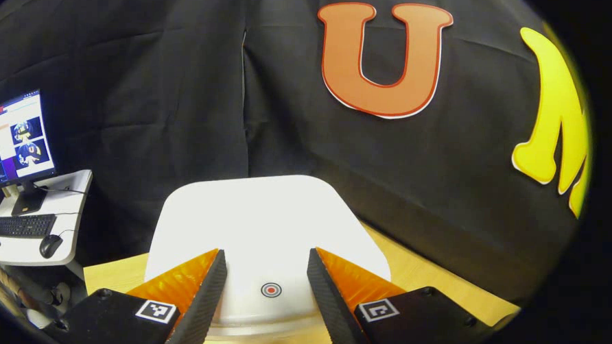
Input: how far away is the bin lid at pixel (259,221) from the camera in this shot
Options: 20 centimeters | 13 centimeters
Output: 20 centimeters
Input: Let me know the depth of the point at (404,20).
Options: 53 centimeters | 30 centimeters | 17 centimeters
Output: 30 centimeters
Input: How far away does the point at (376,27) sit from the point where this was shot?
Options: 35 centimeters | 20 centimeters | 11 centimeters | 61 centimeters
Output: 35 centimeters
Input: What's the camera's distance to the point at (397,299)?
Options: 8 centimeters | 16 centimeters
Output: 8 centimeters
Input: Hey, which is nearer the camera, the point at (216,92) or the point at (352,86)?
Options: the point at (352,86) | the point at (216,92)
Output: the point at (352,86)
